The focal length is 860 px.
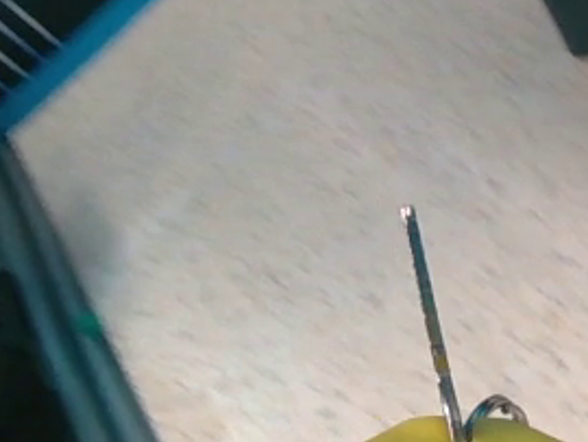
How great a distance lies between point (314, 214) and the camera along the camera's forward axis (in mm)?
444

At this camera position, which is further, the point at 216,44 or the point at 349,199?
the point at 216,44

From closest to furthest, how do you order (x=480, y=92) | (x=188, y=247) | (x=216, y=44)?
(x=480, y=92) → (x=188, y=247) → (x=216, y=44)

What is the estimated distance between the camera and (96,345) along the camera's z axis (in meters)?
0.488

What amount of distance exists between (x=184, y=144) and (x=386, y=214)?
0.179 m

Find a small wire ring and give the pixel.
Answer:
[495, 410]

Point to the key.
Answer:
(432, 301)

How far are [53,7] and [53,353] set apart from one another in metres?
0.345

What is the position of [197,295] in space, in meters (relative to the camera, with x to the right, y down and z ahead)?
(-0.048, 0.037, 0.463)

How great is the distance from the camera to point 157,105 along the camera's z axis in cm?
59.0

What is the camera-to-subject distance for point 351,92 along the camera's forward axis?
479mm

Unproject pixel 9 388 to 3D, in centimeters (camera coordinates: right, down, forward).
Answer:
(-14.0, 8.3, 47.1)

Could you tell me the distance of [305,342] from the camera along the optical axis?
0.401 metres

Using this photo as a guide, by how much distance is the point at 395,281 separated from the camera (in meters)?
0.389

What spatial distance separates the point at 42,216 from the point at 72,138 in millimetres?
66

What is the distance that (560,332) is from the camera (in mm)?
326

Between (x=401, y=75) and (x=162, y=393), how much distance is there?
20.3 centimetres

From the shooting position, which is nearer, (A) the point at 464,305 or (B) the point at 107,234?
(A) the point at 464,305

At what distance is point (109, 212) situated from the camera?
55.3cm
